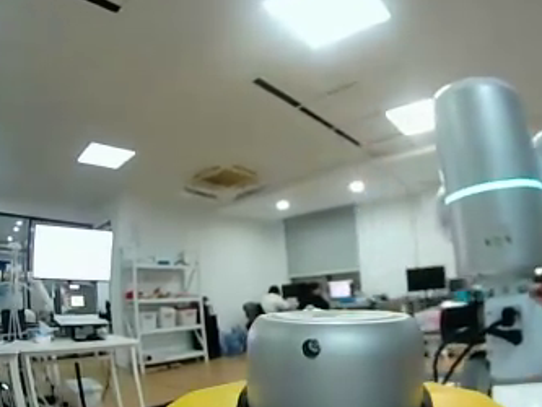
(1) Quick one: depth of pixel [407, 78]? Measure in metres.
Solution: 2.63
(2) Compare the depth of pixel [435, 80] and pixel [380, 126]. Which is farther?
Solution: pixel [380, 126]
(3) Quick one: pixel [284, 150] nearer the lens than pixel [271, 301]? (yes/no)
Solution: Yes
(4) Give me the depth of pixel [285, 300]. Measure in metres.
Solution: 5.94
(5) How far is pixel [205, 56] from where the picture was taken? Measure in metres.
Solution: 2.35
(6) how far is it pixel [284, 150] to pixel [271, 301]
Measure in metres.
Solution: 2.87
